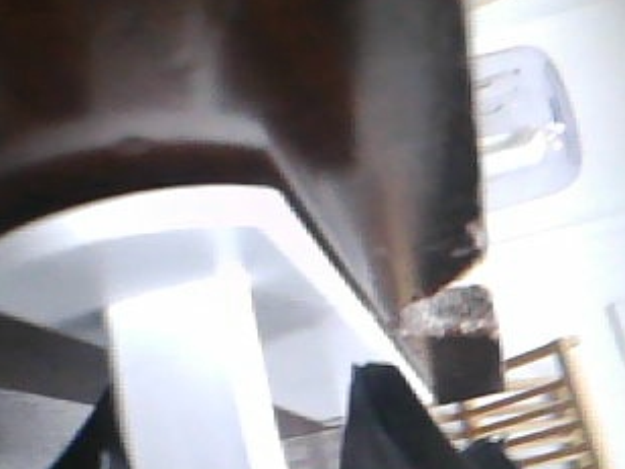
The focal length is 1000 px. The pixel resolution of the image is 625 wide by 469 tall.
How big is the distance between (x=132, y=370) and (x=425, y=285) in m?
0.06

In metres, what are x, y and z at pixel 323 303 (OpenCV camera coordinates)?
(0.001, 0.009, 0.129)

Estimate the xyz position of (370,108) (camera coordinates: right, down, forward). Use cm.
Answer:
(0.6, -1.2, 9.5)

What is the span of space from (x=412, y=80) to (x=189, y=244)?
0.03 m

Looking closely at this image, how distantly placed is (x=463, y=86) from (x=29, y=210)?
45mm

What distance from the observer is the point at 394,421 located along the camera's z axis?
103 millimetres

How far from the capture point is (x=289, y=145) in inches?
3.79

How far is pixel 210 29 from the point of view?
7.7 cm

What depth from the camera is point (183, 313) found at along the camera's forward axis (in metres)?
0.10

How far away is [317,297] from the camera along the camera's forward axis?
12.5cm

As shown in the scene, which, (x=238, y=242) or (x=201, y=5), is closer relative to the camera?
(x=201, y=5)

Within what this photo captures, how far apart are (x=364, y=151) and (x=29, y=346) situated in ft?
0.23

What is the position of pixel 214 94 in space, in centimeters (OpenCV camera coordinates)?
(-0.8, -1.2, 8.5)

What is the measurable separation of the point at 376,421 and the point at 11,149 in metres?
0.05

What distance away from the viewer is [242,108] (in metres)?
0.09

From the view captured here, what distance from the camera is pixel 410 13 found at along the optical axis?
79mm

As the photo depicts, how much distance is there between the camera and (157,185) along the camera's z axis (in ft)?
0.32

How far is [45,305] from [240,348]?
2.4cm

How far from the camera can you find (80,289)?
10.4 centimetres
